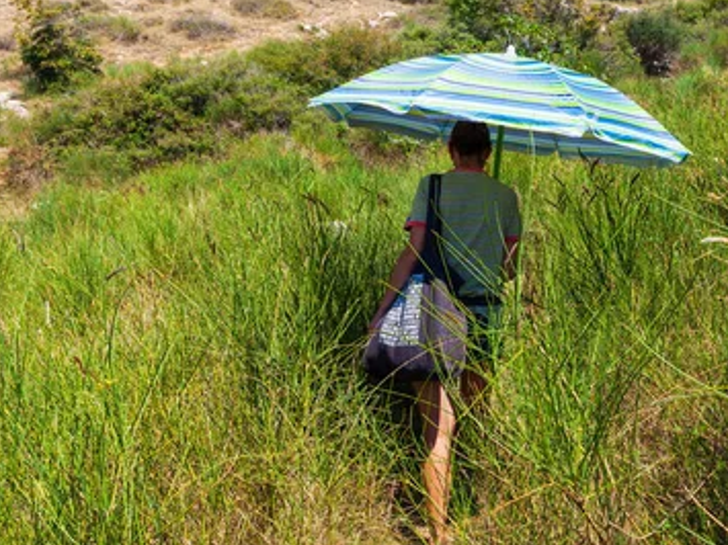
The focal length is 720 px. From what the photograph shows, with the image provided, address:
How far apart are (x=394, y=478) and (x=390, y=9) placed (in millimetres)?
18653

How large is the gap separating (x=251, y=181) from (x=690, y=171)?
12.6ft

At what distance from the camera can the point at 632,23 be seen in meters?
13.8

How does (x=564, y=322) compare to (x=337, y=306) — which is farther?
(x=337, y=306)

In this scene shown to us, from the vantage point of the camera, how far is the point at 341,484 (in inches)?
91.6

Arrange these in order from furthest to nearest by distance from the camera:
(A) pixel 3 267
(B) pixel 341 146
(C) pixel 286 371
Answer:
(B) pixel 341 146
(A) pixel 3 267
(C) pixel 286 371

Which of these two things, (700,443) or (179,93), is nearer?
(700,443)

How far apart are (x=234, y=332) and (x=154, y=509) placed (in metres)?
0.96

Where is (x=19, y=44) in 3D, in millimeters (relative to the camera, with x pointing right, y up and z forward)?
(-6926, 4655, 15276)

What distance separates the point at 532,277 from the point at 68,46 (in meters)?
13.8

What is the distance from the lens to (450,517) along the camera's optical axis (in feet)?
7.97

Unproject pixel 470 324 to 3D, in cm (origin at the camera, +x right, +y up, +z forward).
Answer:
(40, -20, 269)

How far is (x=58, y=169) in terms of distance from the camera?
10.8 meters

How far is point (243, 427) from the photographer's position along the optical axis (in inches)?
94.0

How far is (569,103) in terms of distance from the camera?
8.30 feet

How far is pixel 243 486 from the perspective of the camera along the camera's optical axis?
88.0 inches

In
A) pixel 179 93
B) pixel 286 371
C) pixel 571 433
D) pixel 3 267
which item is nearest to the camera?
pixel 571 433

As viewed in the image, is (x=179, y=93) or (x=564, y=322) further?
(x=179, y=93)

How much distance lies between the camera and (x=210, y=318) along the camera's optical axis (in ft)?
8.85

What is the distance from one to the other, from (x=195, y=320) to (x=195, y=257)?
1.39 m

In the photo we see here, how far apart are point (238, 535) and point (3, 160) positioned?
10661mm

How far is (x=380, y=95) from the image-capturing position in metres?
2.66

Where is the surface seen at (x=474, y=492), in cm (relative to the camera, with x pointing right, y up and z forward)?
(38, -74, 243)
